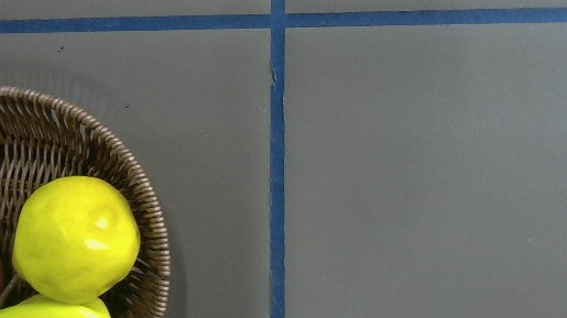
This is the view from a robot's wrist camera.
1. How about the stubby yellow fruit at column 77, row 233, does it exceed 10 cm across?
no
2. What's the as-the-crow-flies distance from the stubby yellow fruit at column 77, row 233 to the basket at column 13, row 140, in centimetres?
Roughly 11.2 cm.
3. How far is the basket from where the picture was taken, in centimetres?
Estimated at 36.1 cm.
